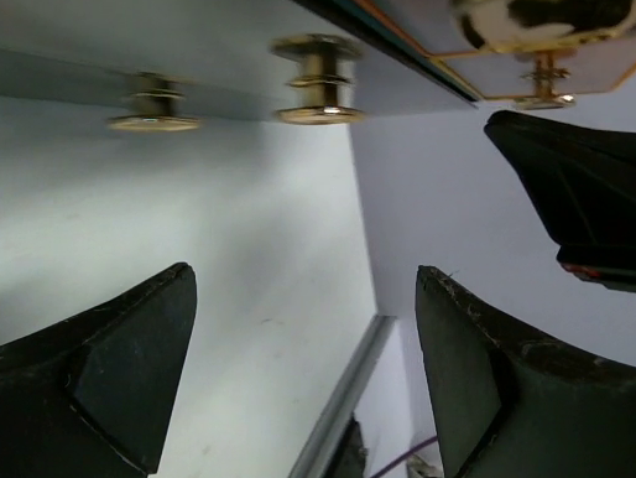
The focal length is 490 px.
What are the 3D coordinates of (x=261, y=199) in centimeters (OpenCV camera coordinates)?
(-4.3, -3.0, 37.4)

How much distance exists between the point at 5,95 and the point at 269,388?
278 millimetres

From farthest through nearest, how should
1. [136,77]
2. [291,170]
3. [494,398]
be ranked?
[291,170] > [136,77] > [494,398]

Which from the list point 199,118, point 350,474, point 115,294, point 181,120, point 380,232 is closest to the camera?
point 181,120

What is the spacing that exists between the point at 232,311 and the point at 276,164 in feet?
0.411

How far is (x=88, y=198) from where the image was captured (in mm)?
232

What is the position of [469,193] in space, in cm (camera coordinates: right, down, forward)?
(18.3, -5.5, 58.4)

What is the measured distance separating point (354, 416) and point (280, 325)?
0.203m

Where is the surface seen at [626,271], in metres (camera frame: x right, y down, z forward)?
(0.144, 0.015, 0.225)

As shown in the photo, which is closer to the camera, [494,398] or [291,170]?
[494,398]

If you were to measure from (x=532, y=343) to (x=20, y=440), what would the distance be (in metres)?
0.081

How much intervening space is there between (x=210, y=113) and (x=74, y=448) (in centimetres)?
24.2

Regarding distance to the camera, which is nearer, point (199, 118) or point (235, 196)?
point (199, 118)

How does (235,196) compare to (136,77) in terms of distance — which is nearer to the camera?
(136,77)

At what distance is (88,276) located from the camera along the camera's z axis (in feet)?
0.767

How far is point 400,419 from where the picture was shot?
0.731 m

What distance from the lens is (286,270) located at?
0.412 m

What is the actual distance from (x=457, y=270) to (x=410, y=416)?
28.8 centimetres

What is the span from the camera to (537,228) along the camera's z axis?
57.2 centimetres

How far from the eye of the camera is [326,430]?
482 millimetres

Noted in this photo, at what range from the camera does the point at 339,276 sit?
51.6 cm

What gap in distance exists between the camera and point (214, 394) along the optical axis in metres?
0.325

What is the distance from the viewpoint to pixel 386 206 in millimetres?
627
